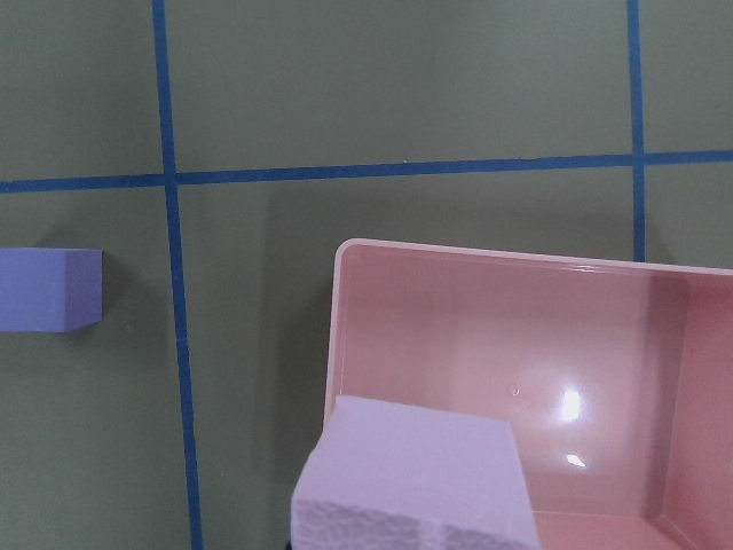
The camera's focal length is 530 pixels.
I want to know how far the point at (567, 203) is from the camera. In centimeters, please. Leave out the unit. 46.3
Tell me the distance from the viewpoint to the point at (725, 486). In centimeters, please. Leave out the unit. 41.6
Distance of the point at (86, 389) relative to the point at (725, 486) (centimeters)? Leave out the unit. 53.3
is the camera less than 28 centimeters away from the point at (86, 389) no
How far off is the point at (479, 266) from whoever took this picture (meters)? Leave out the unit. 0.462
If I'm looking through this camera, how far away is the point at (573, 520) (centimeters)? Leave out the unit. 47.4
